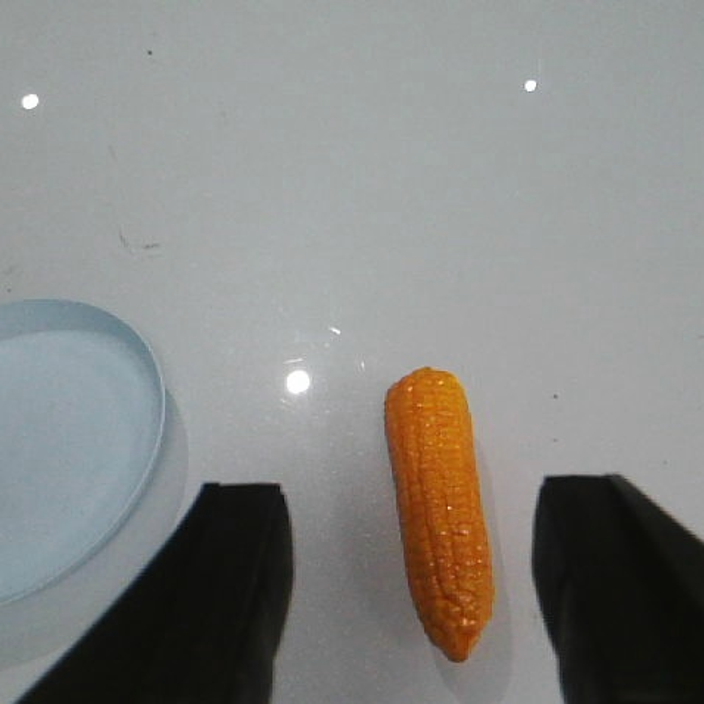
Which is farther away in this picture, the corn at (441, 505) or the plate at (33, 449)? It would be the plate.
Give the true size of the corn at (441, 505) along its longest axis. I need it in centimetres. I make the corn at (441, 505) about 14 cm.
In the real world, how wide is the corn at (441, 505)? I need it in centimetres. Around 4 cm across.
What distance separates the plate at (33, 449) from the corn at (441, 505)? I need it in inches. Estimated: 9 in.
